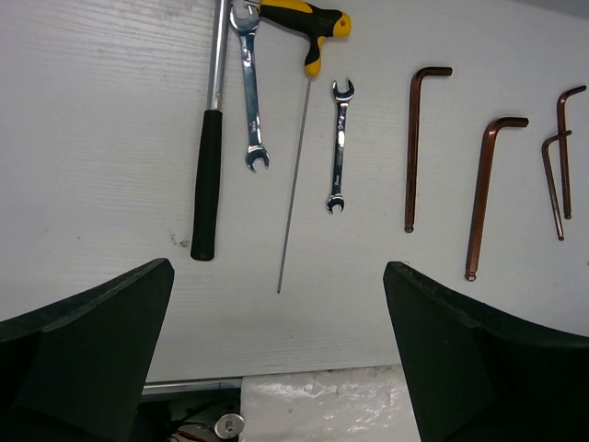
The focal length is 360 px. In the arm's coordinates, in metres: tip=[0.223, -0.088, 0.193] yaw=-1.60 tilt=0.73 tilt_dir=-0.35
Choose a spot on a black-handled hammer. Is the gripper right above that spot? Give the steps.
Black-handled hammer: at (206, 184)
Spot straight below the gripper: (230, 207)
Offset right in the picture ≈ -0.021 m
Offset up in the picture ≈ 0.021 m
Picture right, in the arm's axes = (cos(yaw), sin(yaw)) = (cos(-1.60), sin(-1.60)) = (-0.029, -1.000)
Picture up, in the arm's axes = (-sin(yaw), cos(yaw)) = (1.000, -0.029)
Move = offset right × picture right + offset up × picture up = -0.021 × (-0.029, -1.000) + 0.021 × (1.000, -0.029) = (0.022, 0.020) m
New position = tip + move = (0.223, -0.088) + (0.022, 0.020) = (0.245, -0.068) m
Distance to move = √(0.022² + 0.020²) = 0.030 m
Lined up (within 0.02 m)? 0.030 ≥ 0.02, so no
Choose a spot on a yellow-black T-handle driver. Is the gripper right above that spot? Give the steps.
Yellow-black T-handle driver: at (304, 18)
Spot straight below the gripper: (230, 207)
Offset right in the picture ≈ 0.061 m
Offset up in the picture ≈ 0.154 m
Picture right, in the arm's axes = (cos(yaw), sin(yaw)) = (cos(-1.60), sin(-1.60)) = (-0.029, -1.000)
Picture up, in the arm's axes = (-sin(yaw), cos(yaw)) = (1.000, -0.029)
Move = offset right × picture right + offset up × picture up = 0.061 × (-0.029, -1.000) + 0.154 × (1.000, -0.029) = (0.152, -0.065) m
New position = tip + move = (0.223, -0.088) + (0.152, -0.065) = (0.375, -0.153) m
Distance to move = √(0.152² + (-0.065)²) = 0.165 m
Lined up (within 0.02 m)? 0.165 ≥ 0.02, so no
